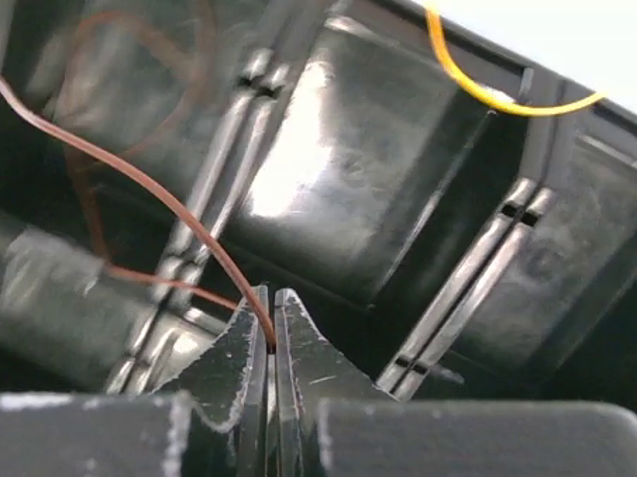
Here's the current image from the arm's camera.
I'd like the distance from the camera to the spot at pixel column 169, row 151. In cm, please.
32.0 cm
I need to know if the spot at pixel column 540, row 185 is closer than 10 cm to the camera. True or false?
false
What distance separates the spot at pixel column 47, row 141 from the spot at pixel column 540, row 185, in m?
0.269 m
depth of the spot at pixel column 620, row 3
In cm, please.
27.9 cm
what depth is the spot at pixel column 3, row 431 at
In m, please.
0.032 m
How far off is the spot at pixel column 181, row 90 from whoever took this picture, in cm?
30.7 cm
